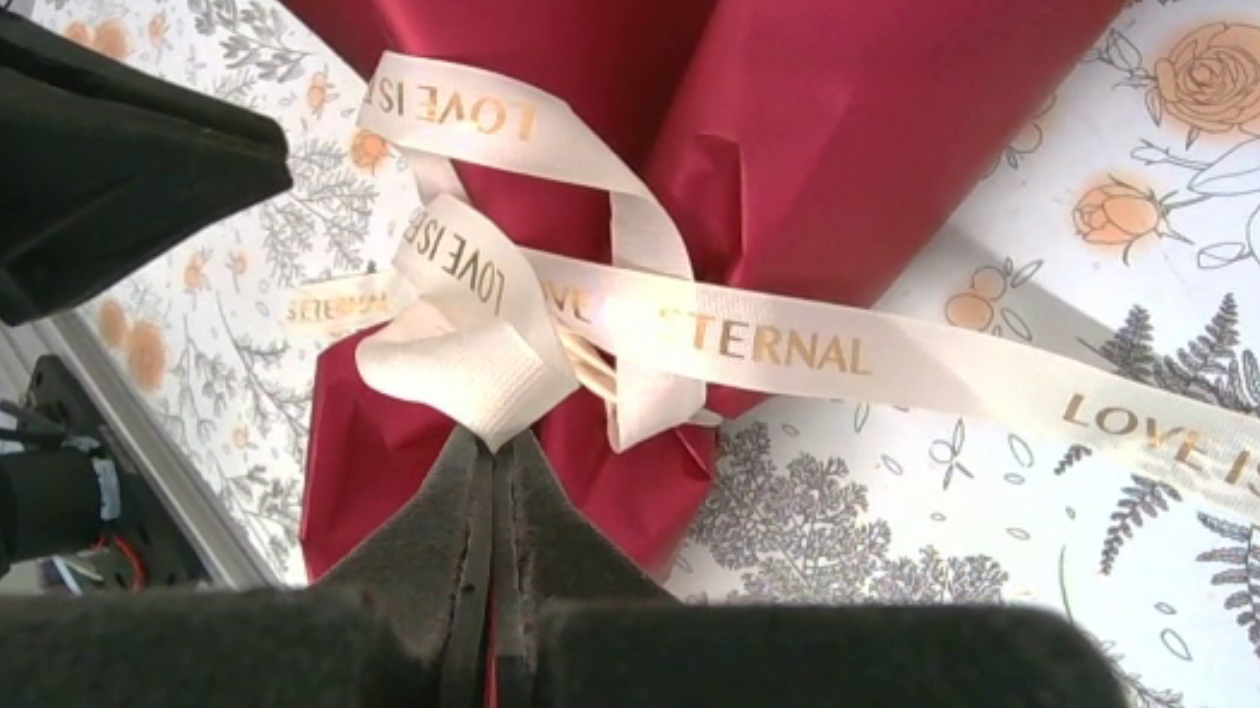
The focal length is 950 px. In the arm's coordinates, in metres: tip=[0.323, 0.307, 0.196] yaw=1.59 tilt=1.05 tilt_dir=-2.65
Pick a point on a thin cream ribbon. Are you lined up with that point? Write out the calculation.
Thin cream ribbon: pixel (486, 356)
Where the gripper would land if it went straight down: (788, 403)
Error right in the picture ~ 0.006 m, ignoring height (the point only appears left of the landing spot because of the viewpoint)
Error up in the picture ~ 0.014 m
Picture right, in the arm's axes = (cos(yaw), sin(yaw)) = (cos(1.59), sin(1.59)) = (-0.019, 1.000)
Picture up, in the arm's axes = (-sin(yaw), cos(yaw)) = (-1.000, -0.019)
Move = error right * picture right + error up * picture up = 0.006 * (-0.019, 1.000) + 0.014 * (-1.000, -0.019) = (-0.014, 0.006) m
Goal = tip + move = (0.323, 0.307) + (-0.014, 0.006) = (0.309, 0.313) m
Distance to move = sqrt((-0.014)**2 + 0.006**2) = 0.015 m
Lined up (within 0.02 m)? 0.015 < 0.02, so yes
